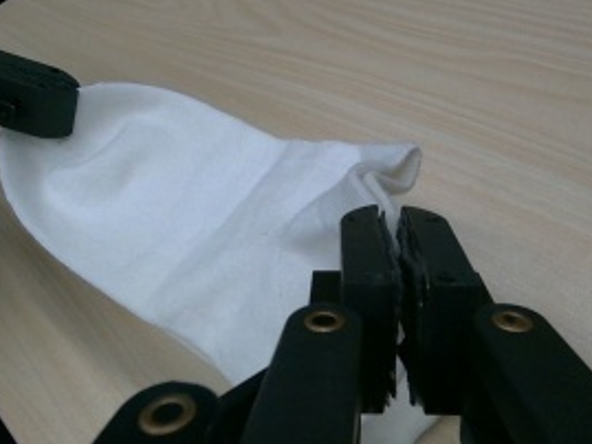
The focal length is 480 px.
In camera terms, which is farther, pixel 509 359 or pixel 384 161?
pixel 384 161

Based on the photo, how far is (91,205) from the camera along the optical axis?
19.0cm

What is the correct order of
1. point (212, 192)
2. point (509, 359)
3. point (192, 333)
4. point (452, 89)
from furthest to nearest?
point (452, 89), point (212, 192), point (192, 333), point (509, 359)

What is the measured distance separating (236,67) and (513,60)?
160 mm

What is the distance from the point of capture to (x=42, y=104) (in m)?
0.189

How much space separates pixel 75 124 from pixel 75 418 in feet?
0.379

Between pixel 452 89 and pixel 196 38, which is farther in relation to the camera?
pixel 196 38

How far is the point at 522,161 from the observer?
0.640 ft

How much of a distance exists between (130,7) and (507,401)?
15.87 inches

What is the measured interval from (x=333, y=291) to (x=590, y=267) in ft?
0.415

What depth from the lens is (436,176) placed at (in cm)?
20.5

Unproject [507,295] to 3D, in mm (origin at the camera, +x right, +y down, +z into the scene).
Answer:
(77, 27, 167)

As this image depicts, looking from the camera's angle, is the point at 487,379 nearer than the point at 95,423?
Yes

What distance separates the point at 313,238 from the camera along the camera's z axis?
0.130 metres

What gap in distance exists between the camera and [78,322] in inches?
8.78

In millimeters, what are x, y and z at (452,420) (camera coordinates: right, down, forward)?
(51, 65, 151)

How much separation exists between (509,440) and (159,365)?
0.164 metres

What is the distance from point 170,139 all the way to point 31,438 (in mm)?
128

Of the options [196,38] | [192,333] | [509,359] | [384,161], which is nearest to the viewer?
[509,359]

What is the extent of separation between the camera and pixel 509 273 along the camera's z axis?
17.1 centimetres

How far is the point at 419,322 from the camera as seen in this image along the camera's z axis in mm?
75

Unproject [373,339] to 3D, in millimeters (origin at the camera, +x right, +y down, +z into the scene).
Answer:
(13, 19, 76)

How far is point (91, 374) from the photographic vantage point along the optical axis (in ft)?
0.674
